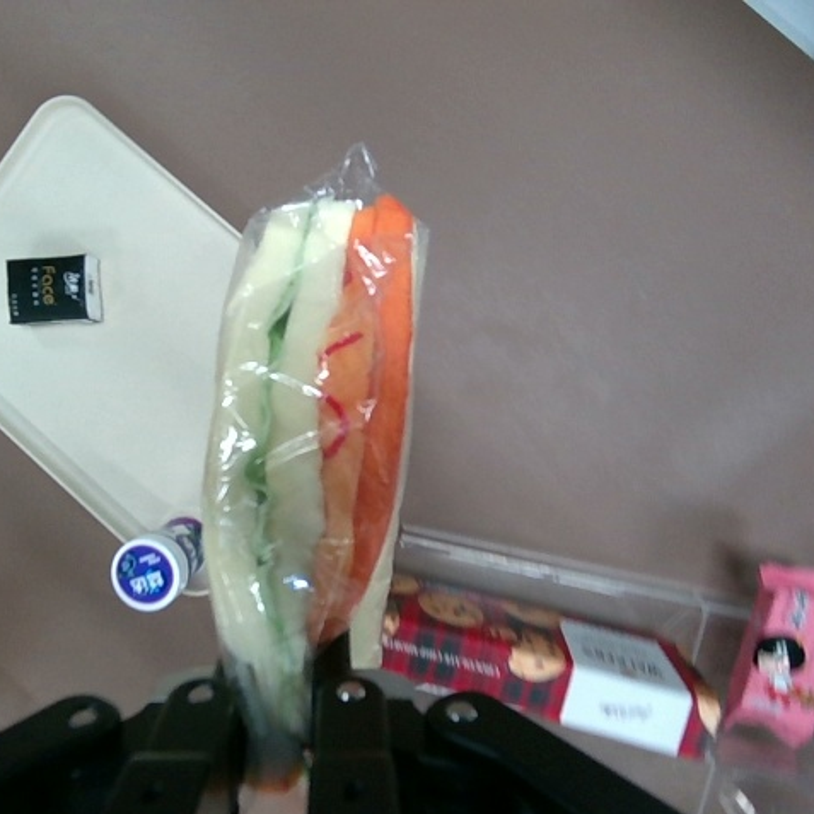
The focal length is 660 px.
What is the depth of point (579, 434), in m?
0.515
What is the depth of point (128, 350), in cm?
56.4
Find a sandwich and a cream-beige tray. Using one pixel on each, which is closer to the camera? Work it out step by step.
Sandwich: at (308, 444), depth ~ 13.3 cm
Cream-beige tray: at (128, 410), depth ~ 56.8 cm
Compare the depths: 13.3 < 56.8
Closer to the camera: sandwich
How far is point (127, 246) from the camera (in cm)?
55.9
